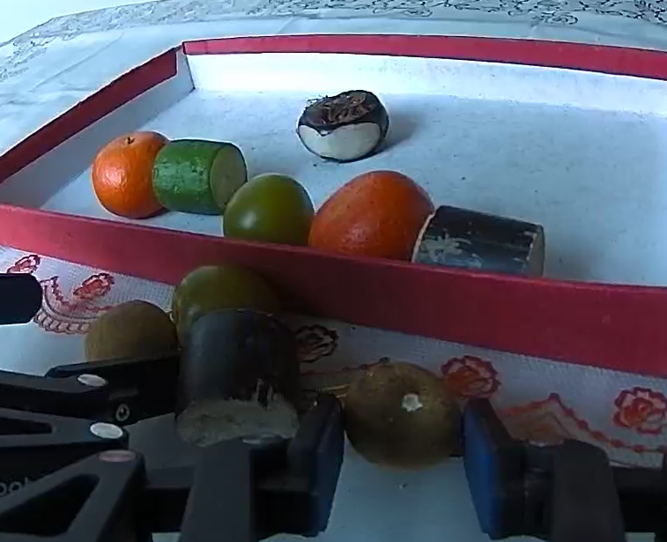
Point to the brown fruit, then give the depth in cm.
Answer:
(403, 412), 13.7 cm

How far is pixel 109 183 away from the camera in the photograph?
0.936 feet

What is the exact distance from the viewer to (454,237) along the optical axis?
0.190 m

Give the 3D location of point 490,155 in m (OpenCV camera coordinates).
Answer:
(0.071, -0.053, 0.290)

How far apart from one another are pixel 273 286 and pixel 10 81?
1.690ft

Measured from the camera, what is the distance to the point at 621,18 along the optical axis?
44.6cm

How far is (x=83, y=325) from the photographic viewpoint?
24.3cm

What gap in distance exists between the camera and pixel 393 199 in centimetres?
20.5

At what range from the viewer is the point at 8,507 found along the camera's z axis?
0.072 metres

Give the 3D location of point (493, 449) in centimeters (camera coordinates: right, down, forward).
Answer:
(2.6, 2.9, 10.2)

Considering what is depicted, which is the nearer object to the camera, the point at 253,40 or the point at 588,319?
the point at 588,319

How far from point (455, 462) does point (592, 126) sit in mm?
206

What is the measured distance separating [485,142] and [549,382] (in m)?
0.152

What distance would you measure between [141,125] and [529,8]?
33.0 cm

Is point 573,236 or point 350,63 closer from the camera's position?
point 573,236

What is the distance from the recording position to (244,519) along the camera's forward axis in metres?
0.073

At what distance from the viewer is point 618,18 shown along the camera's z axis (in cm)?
44.7
